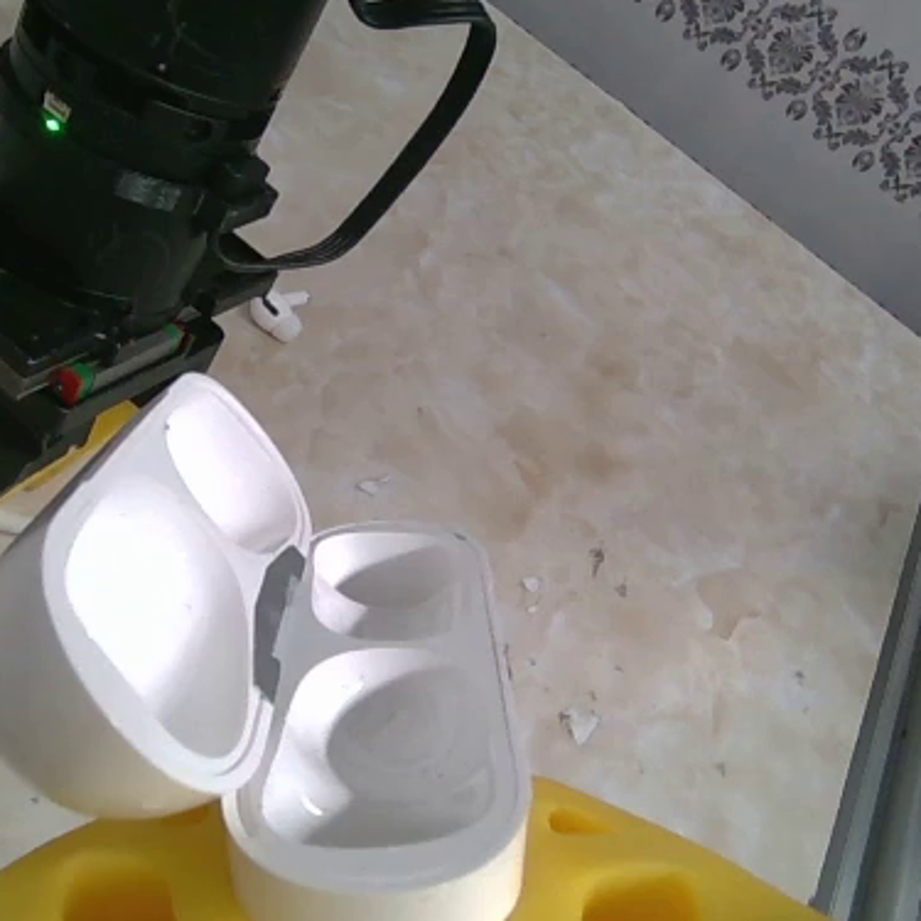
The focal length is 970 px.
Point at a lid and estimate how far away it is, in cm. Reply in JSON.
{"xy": [124, 681], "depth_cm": 5.7}
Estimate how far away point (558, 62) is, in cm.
67.5
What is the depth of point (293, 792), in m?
0.067
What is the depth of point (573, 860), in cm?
7.0
